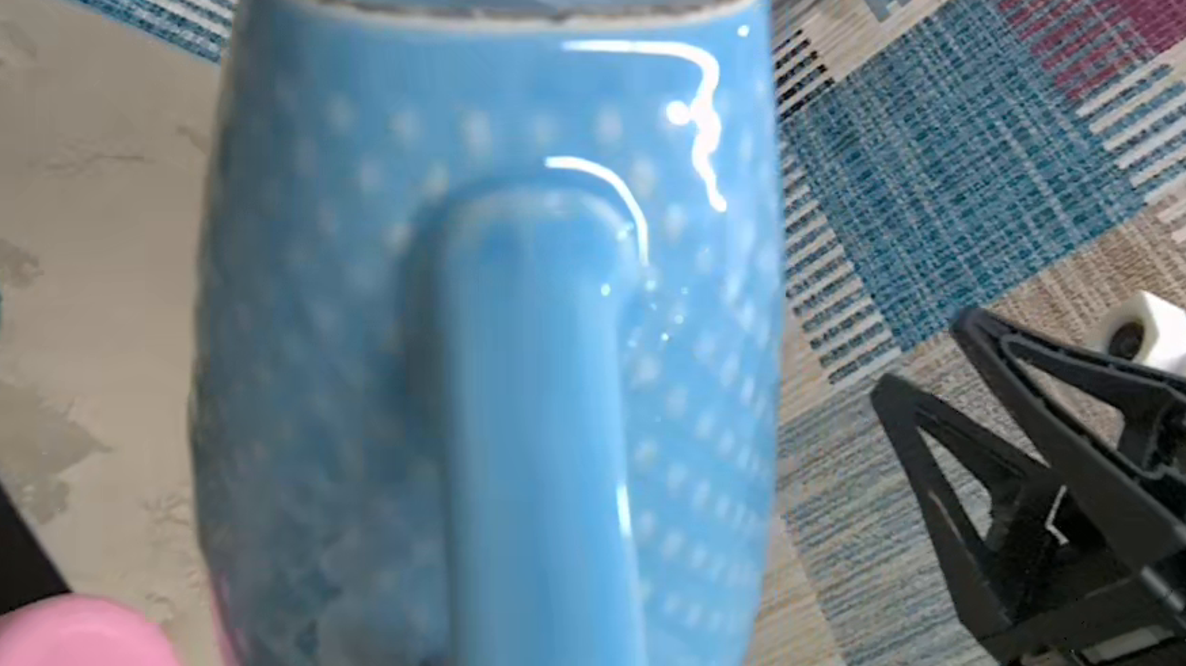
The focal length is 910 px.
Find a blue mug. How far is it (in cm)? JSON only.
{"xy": [482, 121], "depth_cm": 7.1}
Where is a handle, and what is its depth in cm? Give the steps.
Pixel: (519, 516)
Edge pixels: (452, 627), (641, 619)
Apparent size = sqrt((641 - 452)^2 + (627 - 619)^2) = 189 px
Actual size: about 1.3 cm
Distance = focal length * actual size / apparent size = 910 * 1.3 / 189 = 6.3 cm
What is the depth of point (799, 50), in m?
0.803
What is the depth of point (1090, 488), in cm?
26.2
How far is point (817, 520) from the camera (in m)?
0.702
